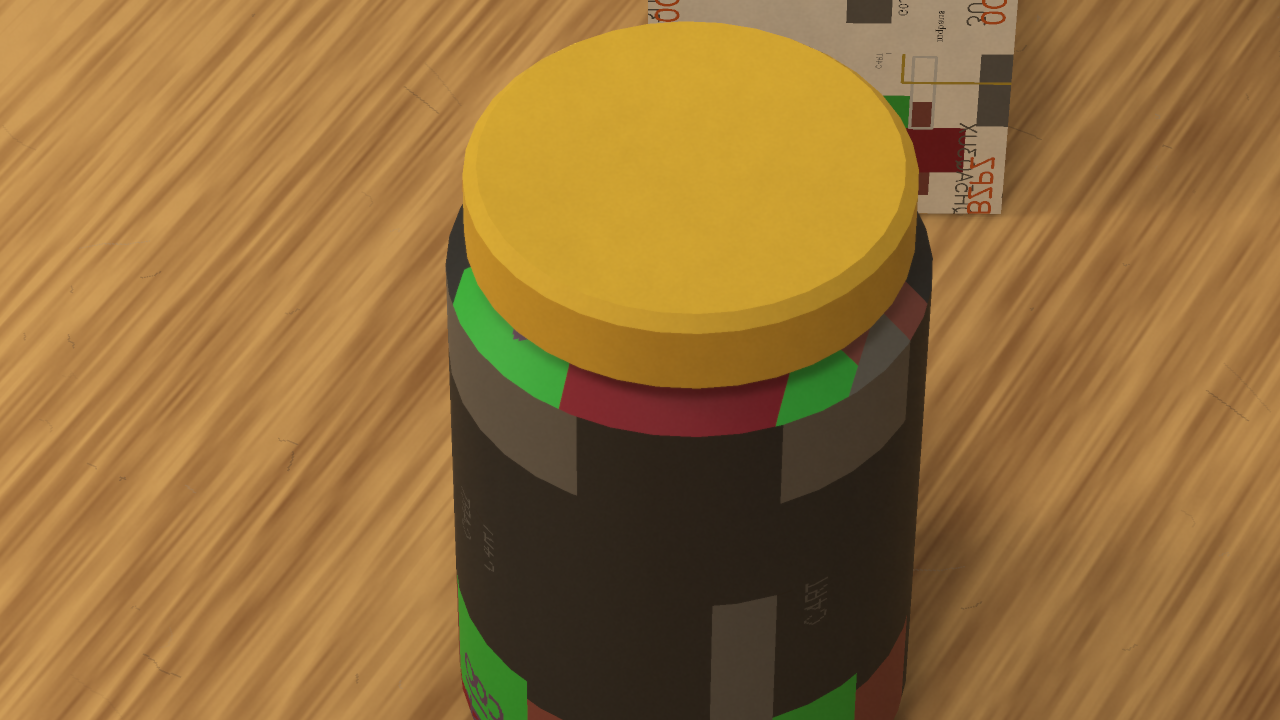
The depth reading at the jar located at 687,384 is 67.4 cm.
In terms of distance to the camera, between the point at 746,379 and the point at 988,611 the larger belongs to the point at 988,611.
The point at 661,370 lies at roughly 67.3 cm from the camera.
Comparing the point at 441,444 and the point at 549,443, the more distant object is the point at 441,444.
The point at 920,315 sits 69.5 cm from the camera.
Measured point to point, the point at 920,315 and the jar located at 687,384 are 4.1 cm apart.
